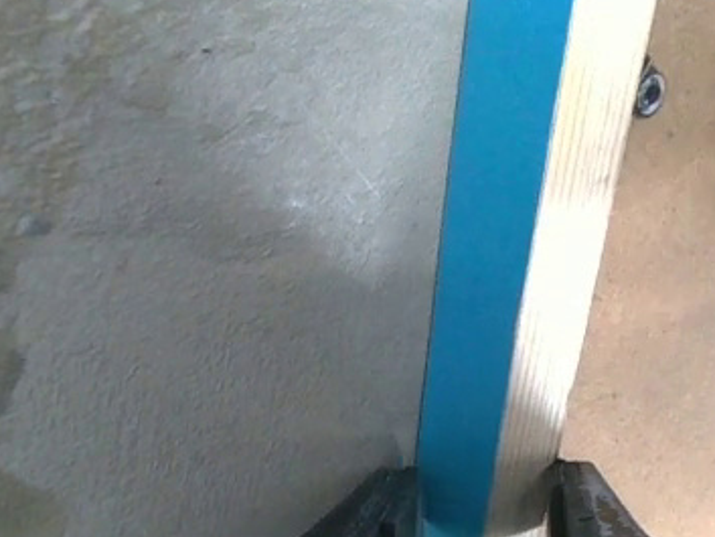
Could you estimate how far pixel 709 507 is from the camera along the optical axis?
8.00 inches

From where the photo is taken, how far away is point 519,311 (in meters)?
0.126

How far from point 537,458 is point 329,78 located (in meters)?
0.071

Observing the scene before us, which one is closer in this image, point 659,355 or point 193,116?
point 193,116

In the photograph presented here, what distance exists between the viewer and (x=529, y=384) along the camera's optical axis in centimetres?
13.3

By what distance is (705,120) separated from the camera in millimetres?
143

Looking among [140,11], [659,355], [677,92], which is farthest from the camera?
[659,355]

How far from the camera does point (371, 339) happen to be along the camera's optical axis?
0.436 feet

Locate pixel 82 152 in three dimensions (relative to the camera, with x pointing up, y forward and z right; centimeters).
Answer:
(1.2, 10.2, -2.9)

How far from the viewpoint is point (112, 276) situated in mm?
109

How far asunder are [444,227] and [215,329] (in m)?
0.036

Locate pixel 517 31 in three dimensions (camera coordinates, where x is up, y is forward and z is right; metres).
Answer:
(0.031, 0.113, 0.021)

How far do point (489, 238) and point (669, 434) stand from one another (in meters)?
0.083

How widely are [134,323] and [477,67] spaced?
5.5cm

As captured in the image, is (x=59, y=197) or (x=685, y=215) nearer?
(x=59, y=197)

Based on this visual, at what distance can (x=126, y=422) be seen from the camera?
0.388 feet

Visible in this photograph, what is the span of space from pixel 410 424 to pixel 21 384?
0.061 meters

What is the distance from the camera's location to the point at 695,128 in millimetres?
142

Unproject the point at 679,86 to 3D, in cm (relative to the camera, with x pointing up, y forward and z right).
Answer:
(3.0, 13.6, 5.2)

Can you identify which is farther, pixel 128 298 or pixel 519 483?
pixel 519 483

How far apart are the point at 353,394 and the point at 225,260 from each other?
0.107 feet

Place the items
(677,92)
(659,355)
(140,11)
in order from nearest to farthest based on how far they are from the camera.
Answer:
(140,11) < (677,92) < (659,355)

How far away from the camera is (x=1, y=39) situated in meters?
0.094
